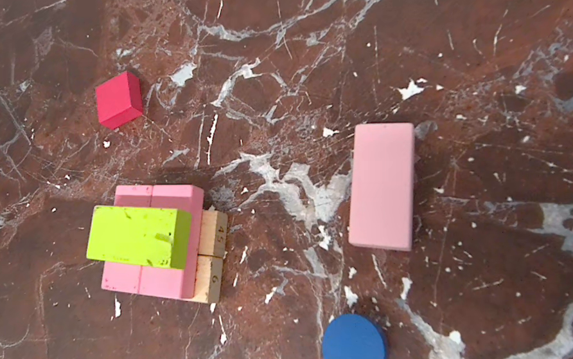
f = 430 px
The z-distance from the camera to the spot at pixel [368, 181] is 9.1 inches.
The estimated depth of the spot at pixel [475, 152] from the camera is 9.1 inches.
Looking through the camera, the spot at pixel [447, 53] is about 9.7 inches away.
